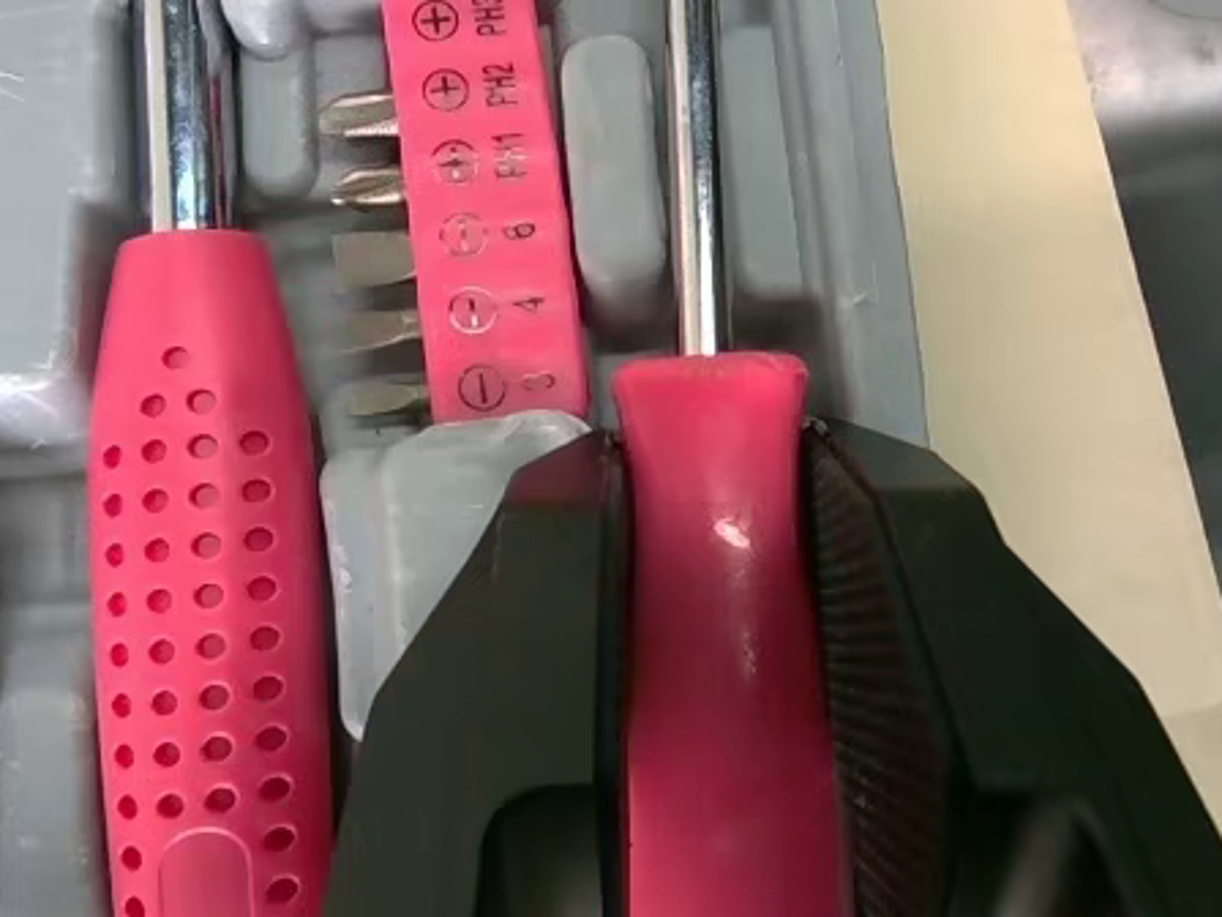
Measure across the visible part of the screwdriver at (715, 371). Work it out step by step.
True size ≈ 1.7 cm
Edge pixels: (618, 375), (806, 369)
Size in pixels = √((806 - 618)² + (375 - 369)²) = 188 px
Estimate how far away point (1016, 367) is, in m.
0.129
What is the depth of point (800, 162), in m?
0.111
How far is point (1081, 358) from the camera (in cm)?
12.9
